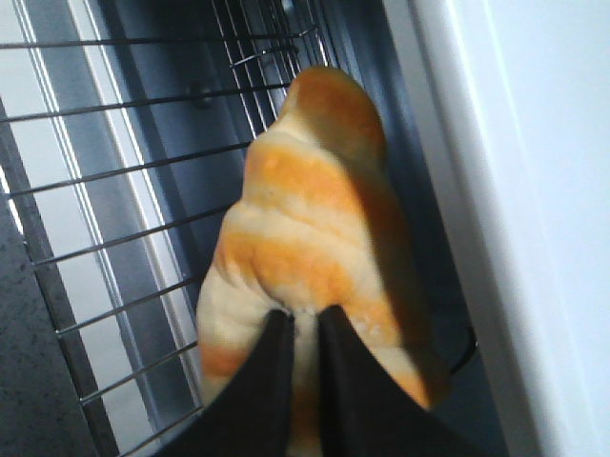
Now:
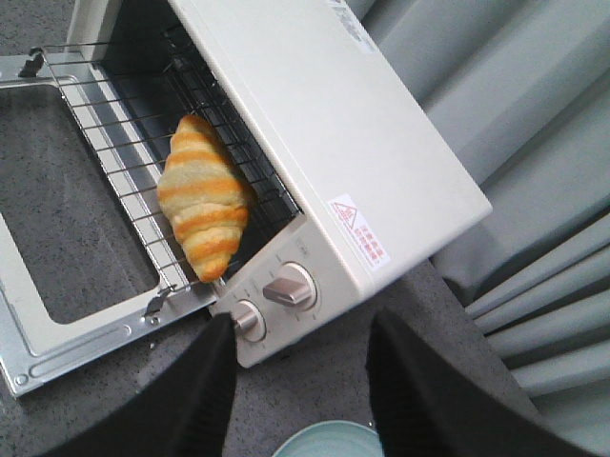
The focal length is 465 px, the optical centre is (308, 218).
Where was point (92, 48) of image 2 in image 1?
out of view
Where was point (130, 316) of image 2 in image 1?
out of view
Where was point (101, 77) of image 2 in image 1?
out of view
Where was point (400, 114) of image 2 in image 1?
out of view
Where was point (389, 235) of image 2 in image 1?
out of view
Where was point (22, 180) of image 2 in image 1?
out of view
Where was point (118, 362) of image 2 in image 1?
out of view
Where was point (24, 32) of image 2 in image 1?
out of view
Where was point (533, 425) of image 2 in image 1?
on the gripper
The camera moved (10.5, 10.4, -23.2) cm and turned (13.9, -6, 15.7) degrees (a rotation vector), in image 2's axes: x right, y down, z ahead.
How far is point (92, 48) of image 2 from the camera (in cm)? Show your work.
Same point in image 1: out of view, so can't triangulate
Estimated depth ~ 45.4 cm
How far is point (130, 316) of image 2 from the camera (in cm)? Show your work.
Same point in image 1: out of view, so can't triangulate
Estimated depth ~ 37.4 cm
